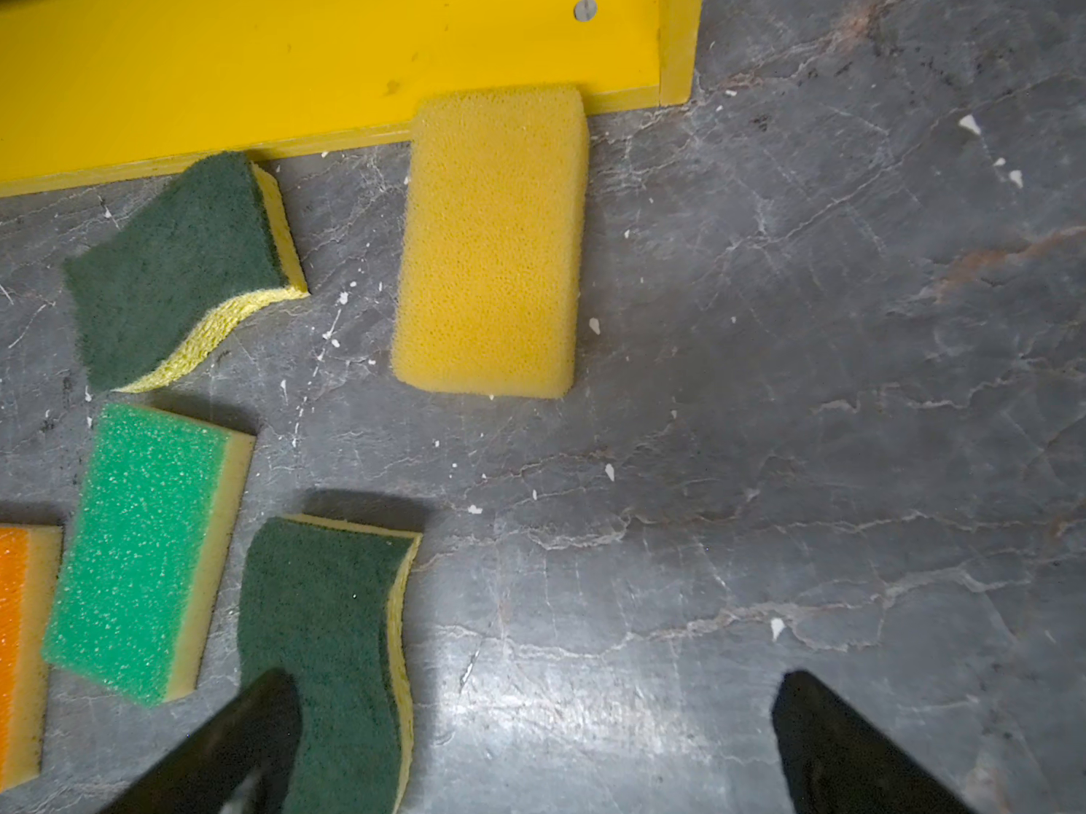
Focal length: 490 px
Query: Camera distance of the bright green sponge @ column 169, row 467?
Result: 22 cm
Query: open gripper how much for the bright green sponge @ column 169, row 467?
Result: 7 cm
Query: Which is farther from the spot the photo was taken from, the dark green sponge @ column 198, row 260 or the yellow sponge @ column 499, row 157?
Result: the dark green sponge
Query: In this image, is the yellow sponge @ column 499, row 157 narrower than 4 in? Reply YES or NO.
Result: YES
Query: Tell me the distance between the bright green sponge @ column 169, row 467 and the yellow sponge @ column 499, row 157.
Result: 19 cm
